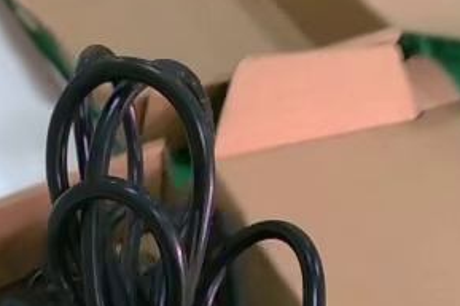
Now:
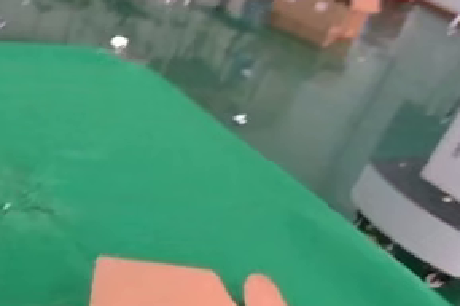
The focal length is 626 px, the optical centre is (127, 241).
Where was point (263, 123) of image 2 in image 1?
out of view
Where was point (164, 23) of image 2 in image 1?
out of view
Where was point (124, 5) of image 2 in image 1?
out of view
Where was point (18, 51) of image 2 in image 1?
out of view
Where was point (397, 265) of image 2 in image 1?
out of view
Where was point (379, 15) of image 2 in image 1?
out of view
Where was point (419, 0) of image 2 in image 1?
out of view
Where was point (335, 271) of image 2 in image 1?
out of view
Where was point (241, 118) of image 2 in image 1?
out of view
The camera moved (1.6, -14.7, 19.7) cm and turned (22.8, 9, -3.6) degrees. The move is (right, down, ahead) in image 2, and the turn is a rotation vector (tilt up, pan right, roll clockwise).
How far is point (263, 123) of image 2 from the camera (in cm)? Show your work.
In image 1: out of view, so can't triangulate
Depth by eye ~ 319.5 cm
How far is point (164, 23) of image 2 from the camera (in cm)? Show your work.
In image 1: out of view, so can't triangulate
Depth by eye ~ 414.6 cm
